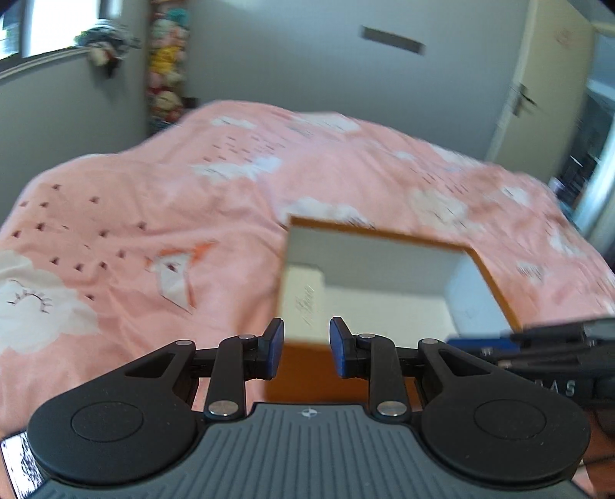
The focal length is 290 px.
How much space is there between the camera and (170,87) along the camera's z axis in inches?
61.26

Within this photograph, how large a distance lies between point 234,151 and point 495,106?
198.4 centimetres

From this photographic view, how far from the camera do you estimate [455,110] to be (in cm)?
168.0

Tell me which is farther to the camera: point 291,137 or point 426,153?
point 426,153

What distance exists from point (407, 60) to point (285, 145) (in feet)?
4.730

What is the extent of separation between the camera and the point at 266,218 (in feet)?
1.657

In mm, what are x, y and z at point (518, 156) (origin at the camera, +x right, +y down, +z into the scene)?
(1667, -793, 1720)

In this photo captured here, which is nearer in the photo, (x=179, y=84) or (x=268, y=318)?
(x=268, y=318)

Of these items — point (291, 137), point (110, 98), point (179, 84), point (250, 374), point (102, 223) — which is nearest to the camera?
point (250, 374)

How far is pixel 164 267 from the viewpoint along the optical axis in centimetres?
37.6

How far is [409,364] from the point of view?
0.093 meters

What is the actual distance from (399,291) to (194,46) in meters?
2.076

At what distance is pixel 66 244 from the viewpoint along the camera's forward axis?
0.970 ft

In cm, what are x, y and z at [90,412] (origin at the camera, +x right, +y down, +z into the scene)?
(-5.1, 3.7, 4.5)

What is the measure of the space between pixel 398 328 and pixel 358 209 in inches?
8.93

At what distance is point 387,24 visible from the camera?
1.369 m

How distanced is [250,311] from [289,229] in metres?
0.122

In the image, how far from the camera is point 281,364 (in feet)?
0.805

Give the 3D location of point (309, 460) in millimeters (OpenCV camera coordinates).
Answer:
(0, 38, 44)

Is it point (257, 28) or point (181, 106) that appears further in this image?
point (181, 106)

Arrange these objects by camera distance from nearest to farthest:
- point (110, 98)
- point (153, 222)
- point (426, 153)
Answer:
1. point (153, 222)
2. point (426, 153)
3. point (110, 98)

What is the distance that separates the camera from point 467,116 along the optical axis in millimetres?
1685

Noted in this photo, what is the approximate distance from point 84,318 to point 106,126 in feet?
5.434
